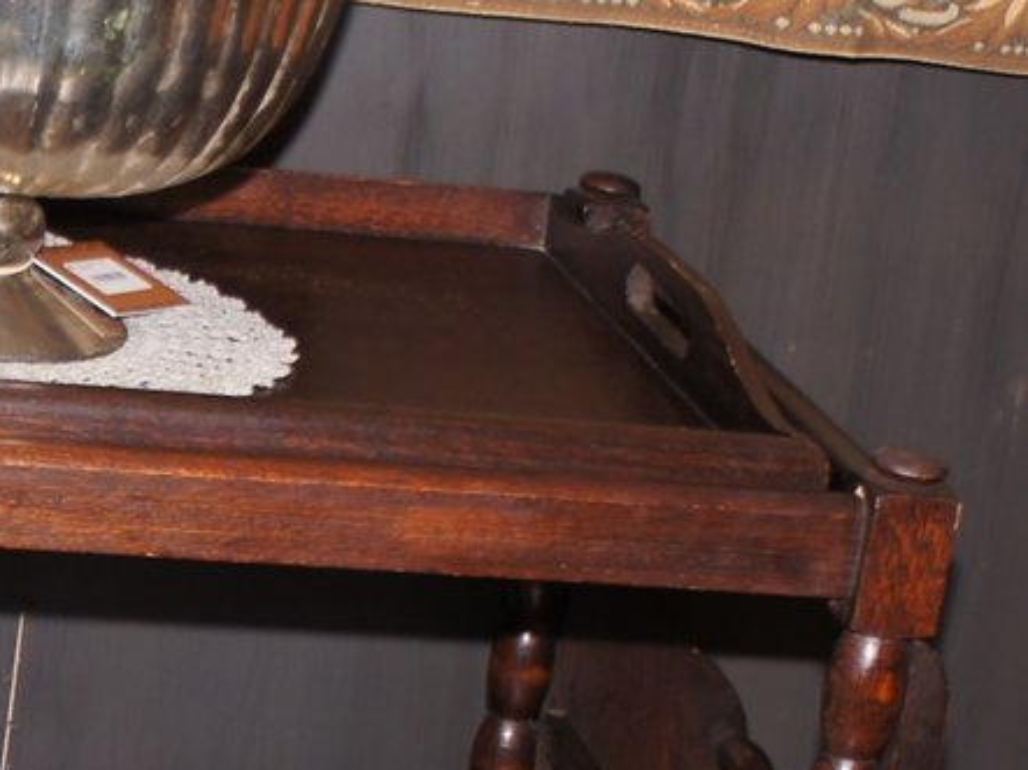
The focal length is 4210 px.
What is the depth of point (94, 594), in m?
2.072
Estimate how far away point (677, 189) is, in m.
2.013
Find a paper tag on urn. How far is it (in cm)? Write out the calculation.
Location: (105, 277)
Opposite edges: (38, 254), (189, 301)
Apparent span = √((189 − 38)² + (301 − 254)²) = 158 px
True span ≈ 6.7 cm
Distance from the camera = focal length × true span / apparent span = 4210 × 6.7 / 158 = 178.5 cm
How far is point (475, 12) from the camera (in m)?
1.959
